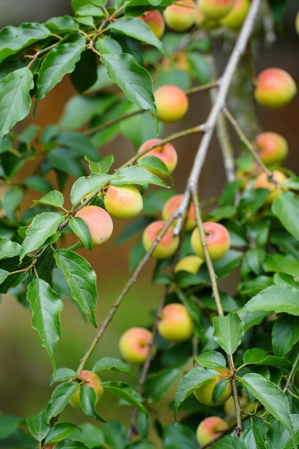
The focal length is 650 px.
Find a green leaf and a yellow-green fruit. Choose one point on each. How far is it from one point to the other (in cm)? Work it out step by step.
Green leaf: pixel (46, 314), depth ≈ 46.9 cm
Yellow-green fruit: pixel (209, 388), depth ≈ 50.6 cm
Difference across the image ≈ 13.7 cm
Depth difference = 50.6 - 46.9 = 3.7 cm
Distance = sqrt(difference across the image^2 + depth difference^2) = sqrt(13.7^2 + 3.7^2) = 14.2 cm
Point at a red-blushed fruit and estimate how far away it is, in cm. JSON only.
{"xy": [90, 382], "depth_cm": 53.1}
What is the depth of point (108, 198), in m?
0.505
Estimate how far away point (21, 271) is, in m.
0.485
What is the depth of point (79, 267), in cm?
47.3
